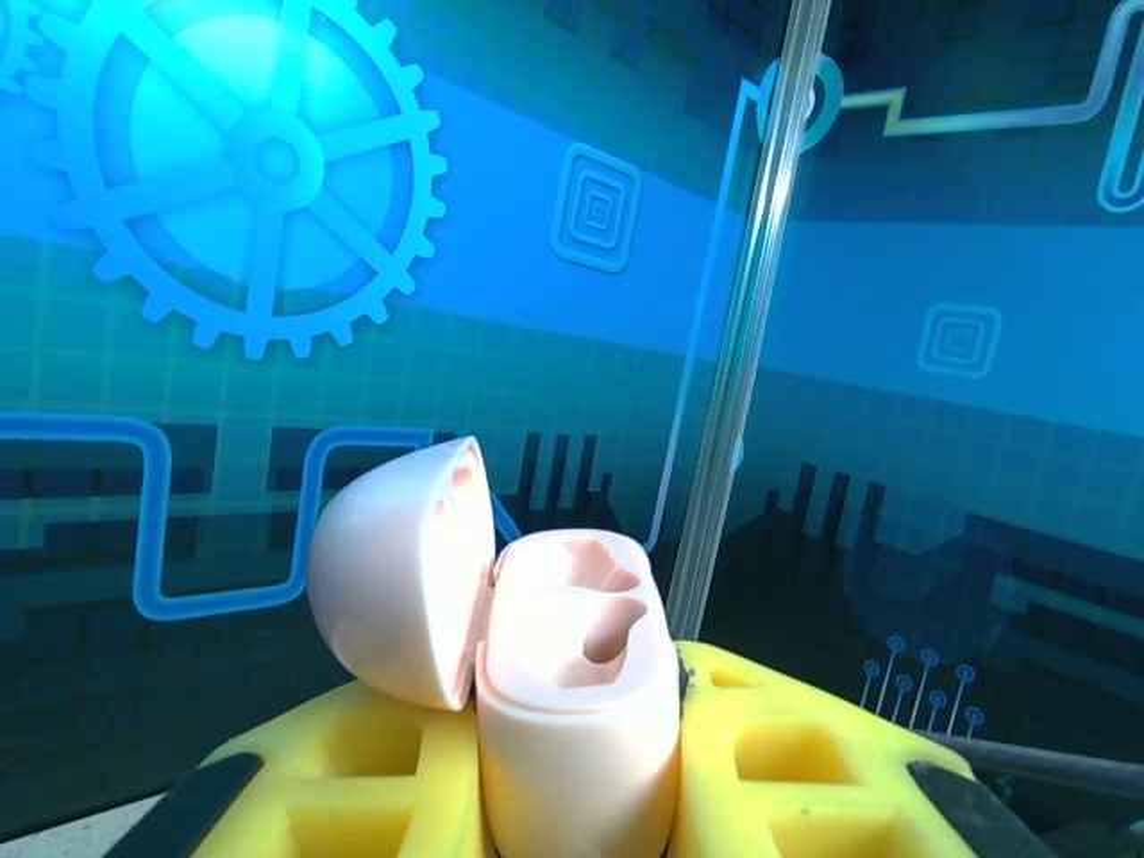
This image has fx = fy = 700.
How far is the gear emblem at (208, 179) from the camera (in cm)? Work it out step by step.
Real size ≈ 26.1 cm
Edges: (70, 179), (435, 179)
Size in pixels = 435 − 70 = 365 px
Distance from the camera = focal length × real size ÷ size in pixels = 700 × 26.1 ÷ 365 = 50.1 cm
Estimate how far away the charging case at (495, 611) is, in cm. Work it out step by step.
Real size ≈ 4.6 cm
Edges: (377, 468), (670, 821)
Size in pixels = √((670 − 377)² + (821 − 468)²) = 459 px
Distance from the camera = focal length × real size ÷ size in pixels = 700 × 4.6 ÷ 459 = 7.0 cm
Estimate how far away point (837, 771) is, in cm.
6.4
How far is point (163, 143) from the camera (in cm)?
45.5
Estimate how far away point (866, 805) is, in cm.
5.6
